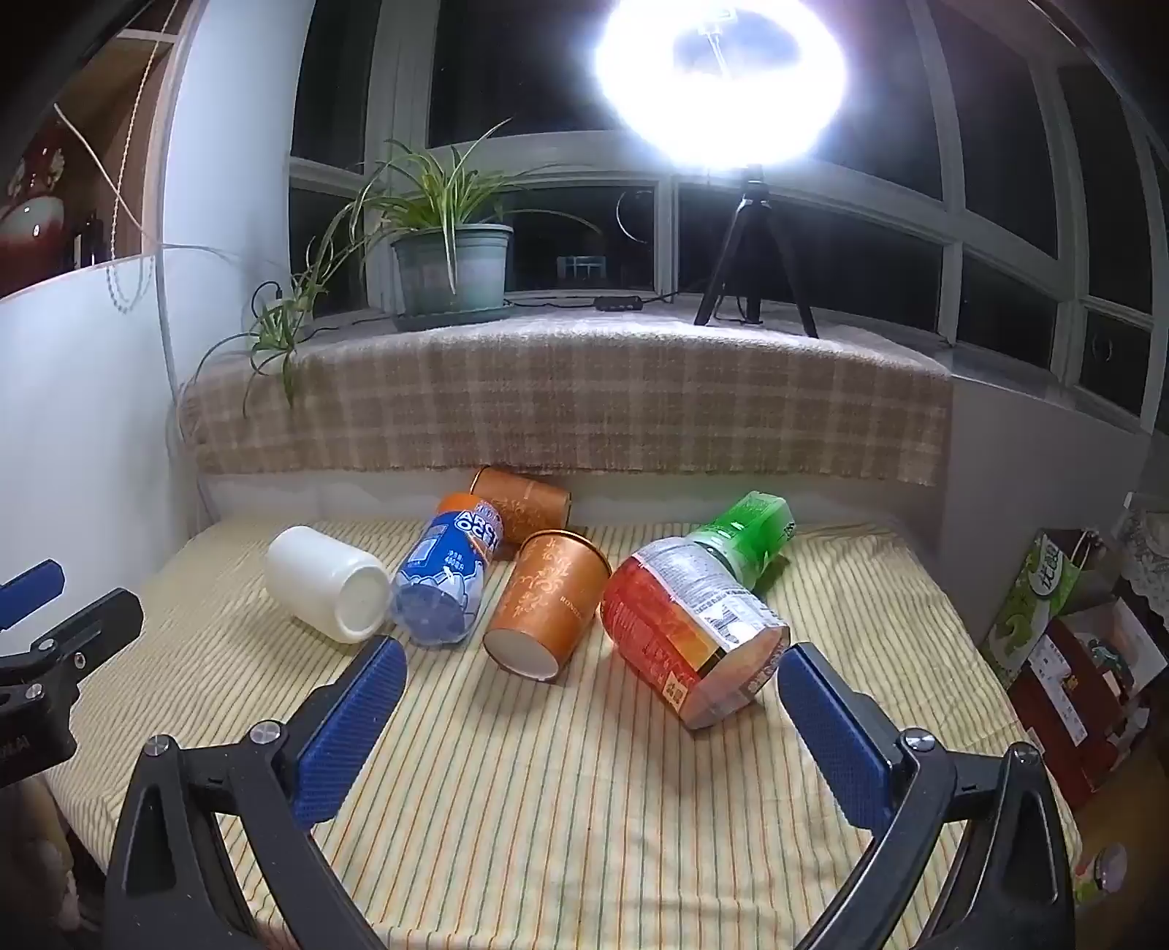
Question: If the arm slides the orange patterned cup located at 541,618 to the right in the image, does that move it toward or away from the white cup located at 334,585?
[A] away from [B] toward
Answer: [A] away from

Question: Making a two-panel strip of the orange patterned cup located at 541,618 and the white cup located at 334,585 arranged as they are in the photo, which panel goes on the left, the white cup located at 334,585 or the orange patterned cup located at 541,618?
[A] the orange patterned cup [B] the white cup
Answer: [B] the white cup

